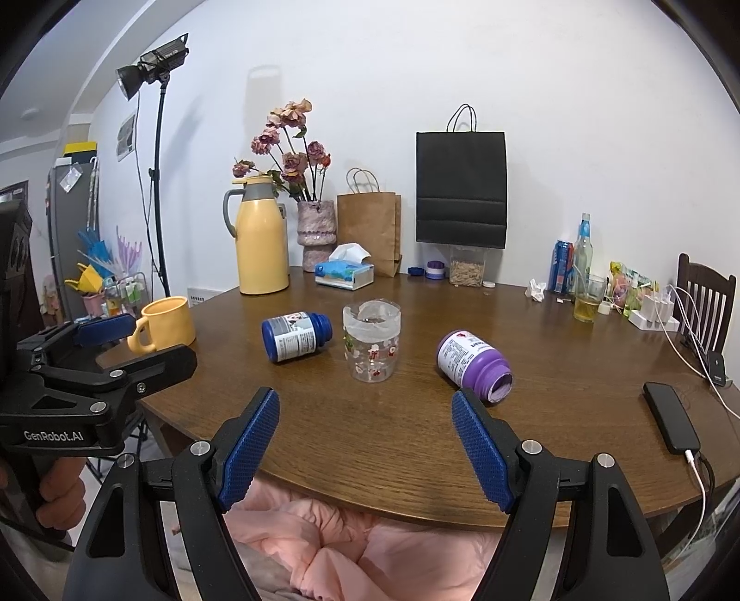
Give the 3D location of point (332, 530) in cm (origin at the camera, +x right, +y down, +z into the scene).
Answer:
(-4.1, 26.5, 27.5)

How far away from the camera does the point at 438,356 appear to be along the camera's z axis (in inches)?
13.88

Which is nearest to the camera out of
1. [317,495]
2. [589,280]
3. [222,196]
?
[317,495]

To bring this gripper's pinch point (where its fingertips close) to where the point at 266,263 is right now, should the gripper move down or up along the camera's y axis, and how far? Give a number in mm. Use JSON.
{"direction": "up", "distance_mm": 167}

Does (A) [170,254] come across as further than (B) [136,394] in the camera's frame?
Yes

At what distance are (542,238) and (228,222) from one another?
901 mm

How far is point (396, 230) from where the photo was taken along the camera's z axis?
85.9 centimetres

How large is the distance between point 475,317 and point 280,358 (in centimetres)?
39.4

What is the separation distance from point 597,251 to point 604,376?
58.3cm

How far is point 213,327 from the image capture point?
517 mm

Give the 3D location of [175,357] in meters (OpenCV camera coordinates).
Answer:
(-0.094, 0.021, 0.117)

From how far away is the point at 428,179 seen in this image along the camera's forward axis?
27.53 inches

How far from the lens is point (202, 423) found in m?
0.269

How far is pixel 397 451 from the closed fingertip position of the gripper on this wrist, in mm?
155

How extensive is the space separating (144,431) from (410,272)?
4.941 feet

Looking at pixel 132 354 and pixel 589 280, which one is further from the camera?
pixel 589 280

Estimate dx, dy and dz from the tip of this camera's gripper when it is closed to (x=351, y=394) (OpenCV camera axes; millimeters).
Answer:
(-18, 60, 206)

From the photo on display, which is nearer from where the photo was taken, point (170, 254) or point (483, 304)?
point (483, 304)

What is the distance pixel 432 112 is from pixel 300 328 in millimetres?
785

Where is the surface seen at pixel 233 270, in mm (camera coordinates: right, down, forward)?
(-605, -205, 1200)

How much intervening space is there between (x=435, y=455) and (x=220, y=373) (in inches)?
12.07

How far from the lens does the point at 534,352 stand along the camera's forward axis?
41.4cm

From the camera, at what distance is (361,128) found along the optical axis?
80.2 centimetres

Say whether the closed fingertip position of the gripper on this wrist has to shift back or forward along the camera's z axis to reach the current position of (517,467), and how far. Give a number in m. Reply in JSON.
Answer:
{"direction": "back", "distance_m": 0.062}

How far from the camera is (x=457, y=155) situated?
0.643 meters

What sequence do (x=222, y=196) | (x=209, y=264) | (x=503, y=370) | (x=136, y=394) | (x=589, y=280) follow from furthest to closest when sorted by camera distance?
(x=209, y=264)
(x=222, y=196)
(x=589, y=280)
(x=503, y=370)
(x=136, y=394)

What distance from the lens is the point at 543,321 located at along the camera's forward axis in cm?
53.9
